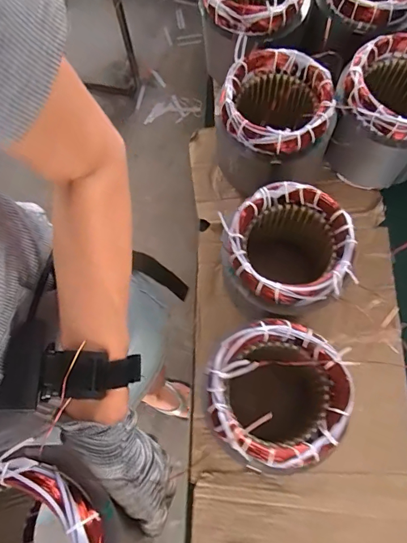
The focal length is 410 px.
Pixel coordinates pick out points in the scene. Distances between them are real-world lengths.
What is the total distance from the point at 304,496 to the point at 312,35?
0.62m

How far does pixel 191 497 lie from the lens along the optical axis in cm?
52.5

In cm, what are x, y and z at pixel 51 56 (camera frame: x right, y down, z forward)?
(-8.2, -11.7, 22.5)

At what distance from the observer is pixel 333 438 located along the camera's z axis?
1.300 ft

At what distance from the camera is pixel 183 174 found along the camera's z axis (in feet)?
4.86

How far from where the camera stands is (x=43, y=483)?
29.1 centimetres

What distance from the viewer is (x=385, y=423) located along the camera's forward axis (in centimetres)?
52.9

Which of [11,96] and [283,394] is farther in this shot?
[283,394]

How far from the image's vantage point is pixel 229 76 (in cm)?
52.0

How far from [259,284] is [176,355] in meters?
0.92

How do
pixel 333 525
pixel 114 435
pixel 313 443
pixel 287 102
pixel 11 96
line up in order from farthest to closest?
pixel 287 102 → pixel 333 525 → pixel 313 443 → pixel 114 435 → pixel 11 96

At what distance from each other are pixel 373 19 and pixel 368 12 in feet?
0.04

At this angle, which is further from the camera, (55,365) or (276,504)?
(276,504)

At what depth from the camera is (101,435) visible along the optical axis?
0.980 ft

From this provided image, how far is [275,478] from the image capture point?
52.8 centimetres

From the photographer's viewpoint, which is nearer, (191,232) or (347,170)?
(347,170)

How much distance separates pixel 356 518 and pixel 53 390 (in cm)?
42.0

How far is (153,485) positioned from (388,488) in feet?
1.15

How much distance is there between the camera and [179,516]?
43.70 inches

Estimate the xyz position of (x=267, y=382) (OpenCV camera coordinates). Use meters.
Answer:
(0.087, 0.150, 0.561)

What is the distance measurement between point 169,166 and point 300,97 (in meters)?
0.99

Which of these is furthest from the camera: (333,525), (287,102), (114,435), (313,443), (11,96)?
(287,102)

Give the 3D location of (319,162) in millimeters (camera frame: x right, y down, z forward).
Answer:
(179, -167, 637)
